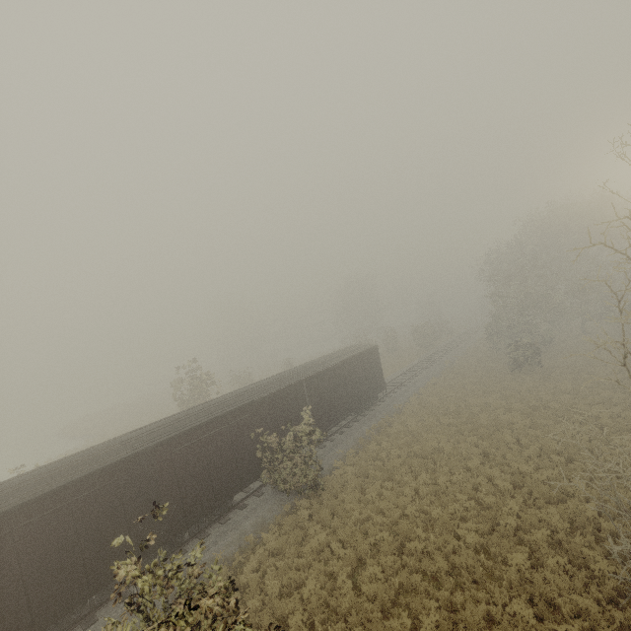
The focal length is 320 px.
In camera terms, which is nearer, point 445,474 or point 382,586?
point 382,586

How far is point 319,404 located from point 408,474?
6135 millimetres

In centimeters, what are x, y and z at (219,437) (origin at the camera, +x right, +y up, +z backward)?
(-424, -537, -1391)

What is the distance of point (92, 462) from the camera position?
425 inches

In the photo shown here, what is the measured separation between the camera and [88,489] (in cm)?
1018

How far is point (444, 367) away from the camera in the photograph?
3375 cm

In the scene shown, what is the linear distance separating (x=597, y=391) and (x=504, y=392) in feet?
17.2

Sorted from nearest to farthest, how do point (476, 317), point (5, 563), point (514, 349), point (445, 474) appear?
1. point (5, 563)
2. point (445, 474)
3. point (514, 349)
4. point (476, 317)

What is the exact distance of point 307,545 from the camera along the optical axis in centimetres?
1177

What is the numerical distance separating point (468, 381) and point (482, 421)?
8681 mm

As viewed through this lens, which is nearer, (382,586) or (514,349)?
(382,586)

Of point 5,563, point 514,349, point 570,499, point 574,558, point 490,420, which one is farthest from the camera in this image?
point 514,349

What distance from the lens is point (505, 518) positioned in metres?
11.5

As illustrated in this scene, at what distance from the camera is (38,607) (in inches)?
352

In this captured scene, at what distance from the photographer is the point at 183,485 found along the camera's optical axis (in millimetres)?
12461

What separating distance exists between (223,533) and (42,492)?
23.4 feet

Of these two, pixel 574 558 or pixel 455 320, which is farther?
pixel 455 320

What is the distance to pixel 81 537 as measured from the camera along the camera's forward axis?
9.88 meters

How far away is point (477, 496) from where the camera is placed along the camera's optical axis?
13.0m

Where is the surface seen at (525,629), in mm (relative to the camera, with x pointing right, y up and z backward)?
(5330, -7951, -7988)
